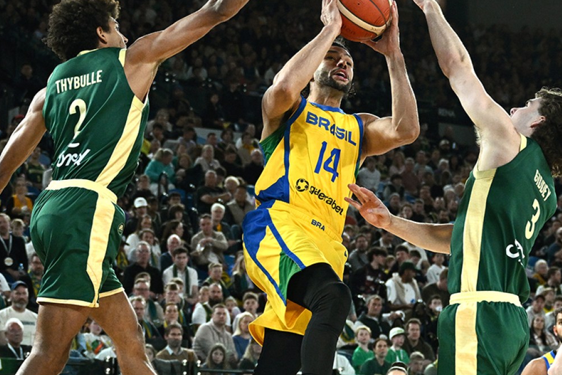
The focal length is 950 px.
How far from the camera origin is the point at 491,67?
2409 cm

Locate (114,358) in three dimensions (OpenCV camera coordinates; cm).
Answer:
(-169, 174, 957)

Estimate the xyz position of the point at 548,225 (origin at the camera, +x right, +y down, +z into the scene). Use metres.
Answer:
(4.98, 0.71, 17.65)

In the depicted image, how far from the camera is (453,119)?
21.8 meters

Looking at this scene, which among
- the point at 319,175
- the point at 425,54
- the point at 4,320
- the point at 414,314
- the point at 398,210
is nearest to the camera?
the point at 319,175

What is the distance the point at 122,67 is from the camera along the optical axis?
15.6 feet

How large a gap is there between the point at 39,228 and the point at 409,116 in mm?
2064

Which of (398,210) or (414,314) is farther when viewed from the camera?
(398,210)

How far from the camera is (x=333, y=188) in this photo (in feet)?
16.6

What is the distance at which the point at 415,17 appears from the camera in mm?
24770

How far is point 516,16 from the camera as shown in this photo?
25.9 m

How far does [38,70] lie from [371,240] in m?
7.02

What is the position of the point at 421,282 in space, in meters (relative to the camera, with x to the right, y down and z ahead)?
(2.11, 1.43, 14.24)

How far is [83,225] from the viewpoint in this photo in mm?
4525

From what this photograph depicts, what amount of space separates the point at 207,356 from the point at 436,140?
11.6 m

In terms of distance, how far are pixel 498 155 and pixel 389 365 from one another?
7359mm

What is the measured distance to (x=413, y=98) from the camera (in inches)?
210

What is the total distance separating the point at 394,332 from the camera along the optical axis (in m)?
11.7

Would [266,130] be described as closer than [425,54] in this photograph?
Yes

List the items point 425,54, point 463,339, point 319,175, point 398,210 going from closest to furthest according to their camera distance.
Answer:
point 463,339 → point 319,175 → point 398,210 → point 425,54

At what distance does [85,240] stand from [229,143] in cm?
1149

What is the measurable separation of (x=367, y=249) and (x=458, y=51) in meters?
9.77

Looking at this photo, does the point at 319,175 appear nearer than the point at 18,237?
Yes
